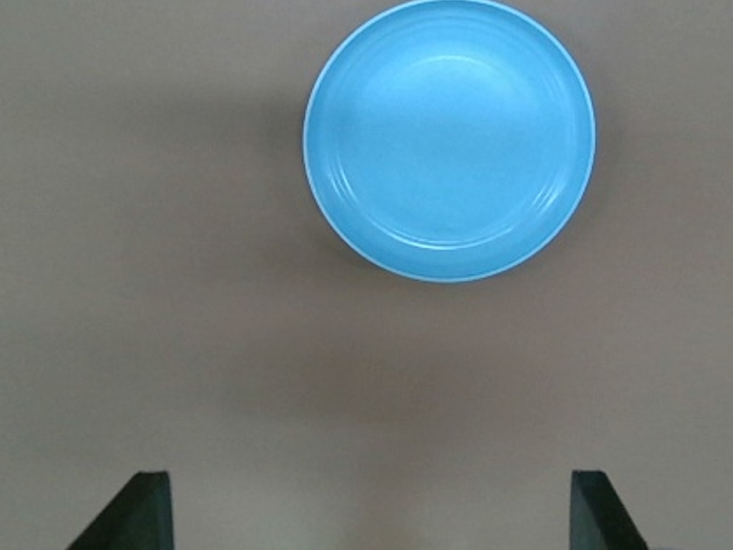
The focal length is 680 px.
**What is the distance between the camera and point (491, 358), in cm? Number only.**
54.1

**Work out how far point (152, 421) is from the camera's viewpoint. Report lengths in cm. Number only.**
57.7

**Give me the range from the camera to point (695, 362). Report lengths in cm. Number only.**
53.6

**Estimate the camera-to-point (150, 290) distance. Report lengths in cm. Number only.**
52.9

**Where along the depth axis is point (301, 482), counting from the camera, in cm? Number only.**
59.7

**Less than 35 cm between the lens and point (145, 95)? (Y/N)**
N

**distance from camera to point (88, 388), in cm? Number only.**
56.5

